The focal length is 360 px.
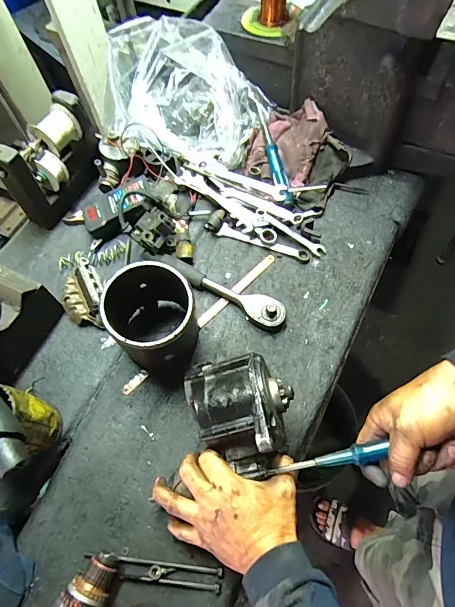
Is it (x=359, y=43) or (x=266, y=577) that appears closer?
(x=266, y=577)

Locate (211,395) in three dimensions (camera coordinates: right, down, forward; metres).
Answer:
(-0.018, 0.104, 0.390)

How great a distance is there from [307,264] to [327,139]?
0.213 m

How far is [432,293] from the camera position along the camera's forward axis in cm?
139.5

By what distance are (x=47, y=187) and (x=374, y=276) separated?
0.541 meters

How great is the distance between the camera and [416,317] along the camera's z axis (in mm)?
1365

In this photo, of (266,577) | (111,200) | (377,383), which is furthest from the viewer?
(377,383)

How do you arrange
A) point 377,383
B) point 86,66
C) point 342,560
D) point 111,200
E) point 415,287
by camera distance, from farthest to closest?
point 415,287
point 377,383
point 342,560
point 86,66
point 111,200

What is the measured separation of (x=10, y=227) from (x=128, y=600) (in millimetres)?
777

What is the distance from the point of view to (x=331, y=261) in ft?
1.886

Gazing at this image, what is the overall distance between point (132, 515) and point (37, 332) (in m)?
0.279

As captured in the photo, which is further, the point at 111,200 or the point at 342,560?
the point at 342,560

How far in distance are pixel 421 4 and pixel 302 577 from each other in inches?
24.03

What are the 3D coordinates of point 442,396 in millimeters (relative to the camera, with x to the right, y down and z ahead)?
(201, 88, 321)

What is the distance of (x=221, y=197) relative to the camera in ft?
2.063

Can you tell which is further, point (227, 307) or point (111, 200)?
point (111, 200)

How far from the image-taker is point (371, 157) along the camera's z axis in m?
0.625

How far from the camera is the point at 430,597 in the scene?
1.220 feet

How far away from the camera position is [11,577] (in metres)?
0.385

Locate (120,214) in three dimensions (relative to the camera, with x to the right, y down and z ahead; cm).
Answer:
(-16.0, -13.0, 56.1)

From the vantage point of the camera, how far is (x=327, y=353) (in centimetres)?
50.3

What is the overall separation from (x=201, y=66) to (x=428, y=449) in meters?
0.645

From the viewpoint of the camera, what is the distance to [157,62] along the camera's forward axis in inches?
26.32
